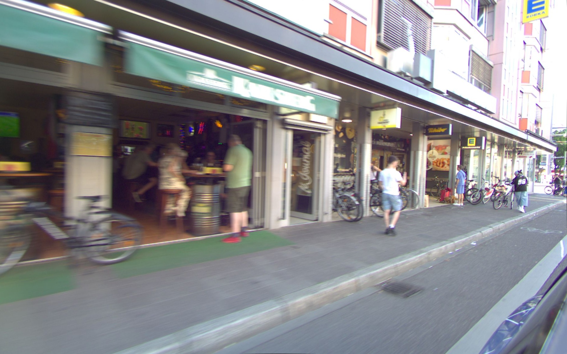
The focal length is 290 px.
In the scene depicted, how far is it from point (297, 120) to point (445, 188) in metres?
10.2

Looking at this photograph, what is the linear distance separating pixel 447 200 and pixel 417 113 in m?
5.18

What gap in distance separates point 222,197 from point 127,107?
21.1ft

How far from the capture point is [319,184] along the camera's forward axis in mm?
7316

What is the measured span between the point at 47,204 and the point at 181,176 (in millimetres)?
2236

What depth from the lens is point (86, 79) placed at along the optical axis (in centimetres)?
398

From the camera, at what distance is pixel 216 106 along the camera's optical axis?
5.29 metres

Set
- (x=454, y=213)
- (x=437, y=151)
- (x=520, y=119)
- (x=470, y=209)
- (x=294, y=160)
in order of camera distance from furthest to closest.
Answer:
(x=520, y=119) > (x=437, y=151) > (x=470, y=209) > (x=454, y=213) > (x=294, y=160)

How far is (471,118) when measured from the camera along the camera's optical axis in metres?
10.7

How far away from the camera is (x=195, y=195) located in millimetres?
5411

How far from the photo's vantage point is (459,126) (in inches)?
496

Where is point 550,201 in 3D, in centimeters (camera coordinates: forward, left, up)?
(1475, -1361, -136)

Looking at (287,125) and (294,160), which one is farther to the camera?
(294,160)

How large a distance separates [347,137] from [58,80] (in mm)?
10366

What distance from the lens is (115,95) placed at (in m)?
4.15

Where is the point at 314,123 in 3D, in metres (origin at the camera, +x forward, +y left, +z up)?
(6.63, -0.79, 1.09)

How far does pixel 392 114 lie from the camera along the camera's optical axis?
25.3 feet

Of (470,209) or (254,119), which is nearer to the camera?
(254,119)

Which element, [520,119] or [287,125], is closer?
[287,125]

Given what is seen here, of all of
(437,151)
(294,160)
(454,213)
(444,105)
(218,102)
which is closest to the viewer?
(218,102)

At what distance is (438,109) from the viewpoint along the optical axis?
355 inches

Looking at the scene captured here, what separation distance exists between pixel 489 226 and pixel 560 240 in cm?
136

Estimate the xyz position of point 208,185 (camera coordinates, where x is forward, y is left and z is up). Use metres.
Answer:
(5.39, 1.30, -0.21)
